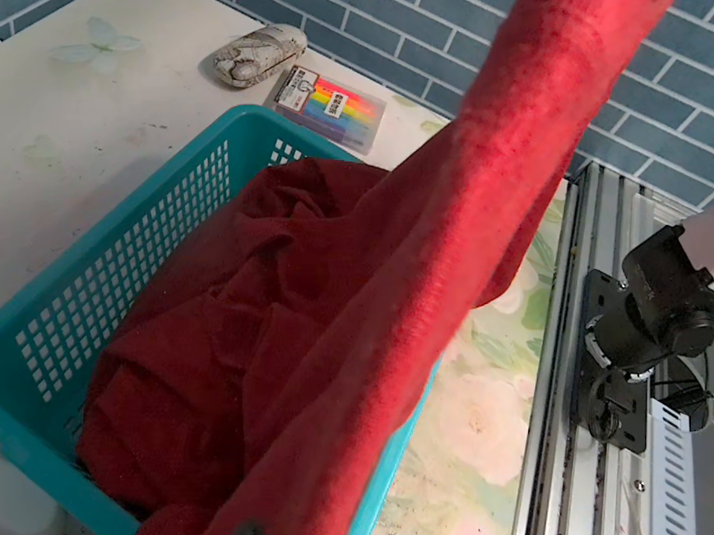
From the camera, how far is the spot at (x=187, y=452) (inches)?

13.2 inches

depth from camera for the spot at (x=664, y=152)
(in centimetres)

80.2 centimetres

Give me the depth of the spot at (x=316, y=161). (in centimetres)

50.0 centimetres

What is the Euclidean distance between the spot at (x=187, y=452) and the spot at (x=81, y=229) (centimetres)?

25.4 centimetres

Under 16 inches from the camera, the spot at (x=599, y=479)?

No

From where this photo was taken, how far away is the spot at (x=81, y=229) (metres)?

0.485 metres

